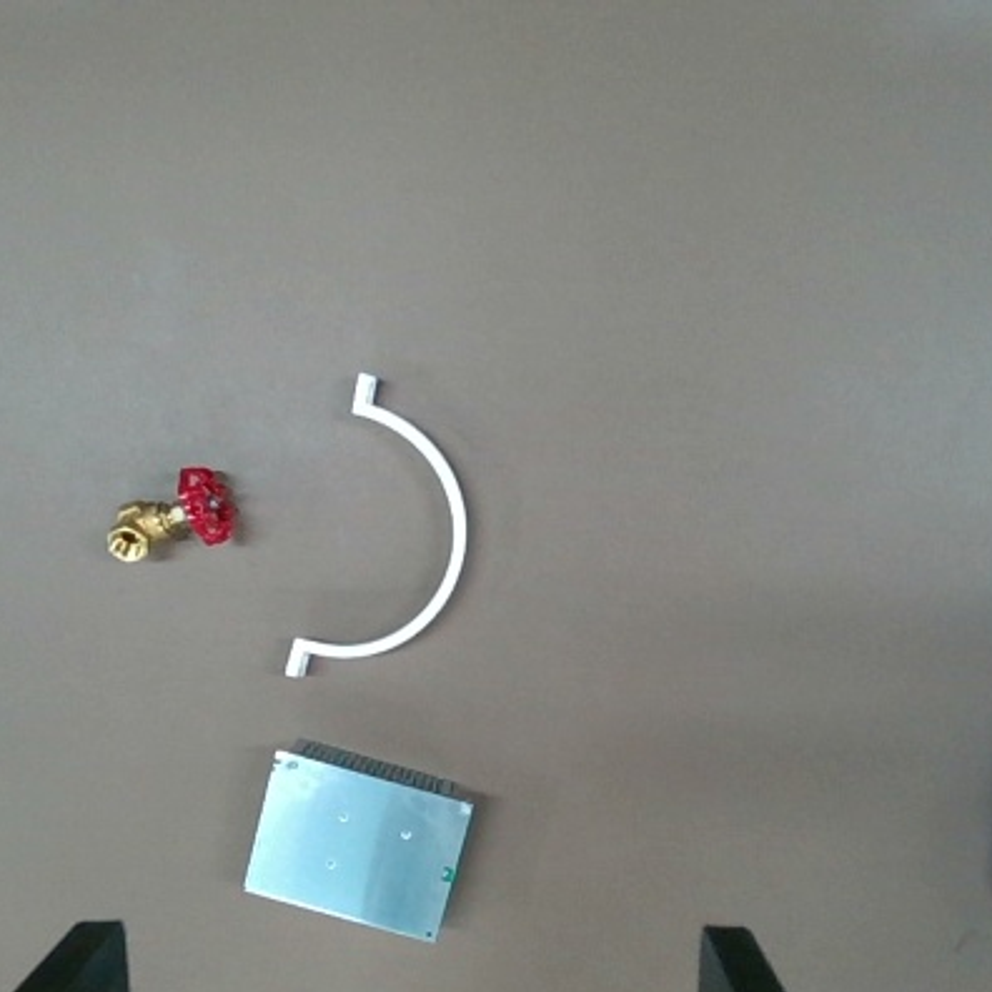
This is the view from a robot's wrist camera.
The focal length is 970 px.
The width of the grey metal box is 12.9 cm.
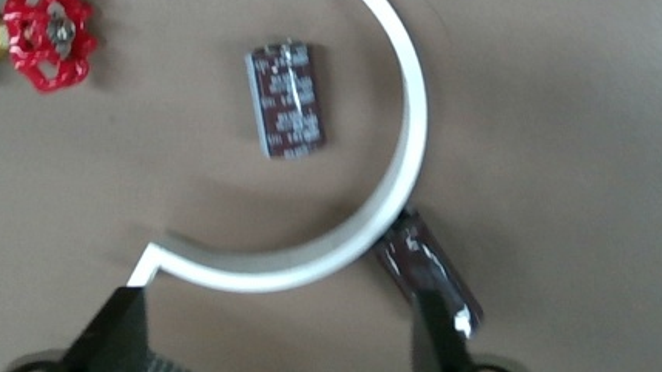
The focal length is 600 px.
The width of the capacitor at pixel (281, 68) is 2.7 cm.
